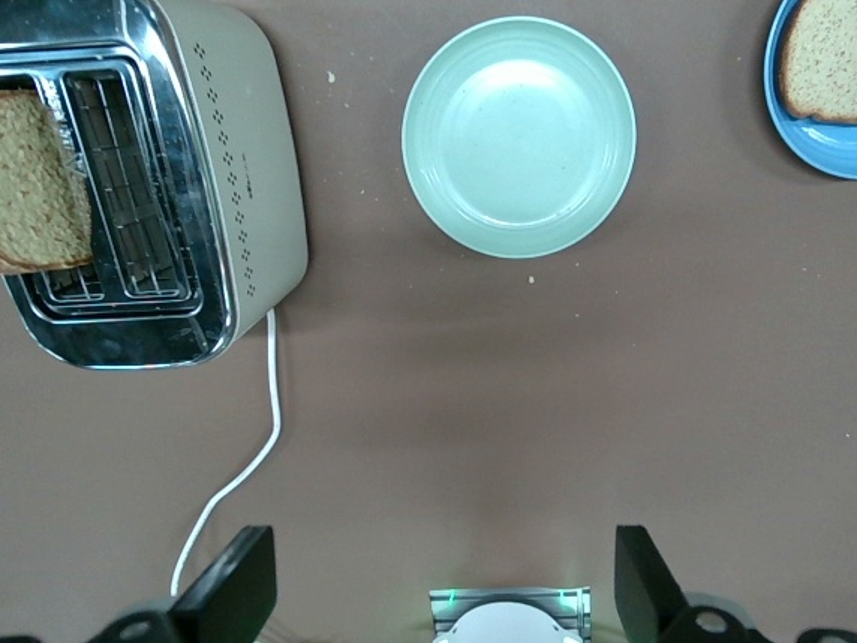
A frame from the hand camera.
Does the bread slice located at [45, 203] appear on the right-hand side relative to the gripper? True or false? false
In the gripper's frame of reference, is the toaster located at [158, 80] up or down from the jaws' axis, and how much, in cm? It's 18.6 cm up.
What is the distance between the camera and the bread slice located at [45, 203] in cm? Looks like 36.4 cm.
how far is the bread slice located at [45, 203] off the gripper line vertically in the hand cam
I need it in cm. It's 11.7 cm up.
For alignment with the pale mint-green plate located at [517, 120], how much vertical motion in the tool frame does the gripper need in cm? Jog 20.3 cm up.
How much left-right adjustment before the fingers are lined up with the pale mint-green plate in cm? It comes to 3.8 cm to the right.
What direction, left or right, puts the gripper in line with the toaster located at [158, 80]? The toaster? left.
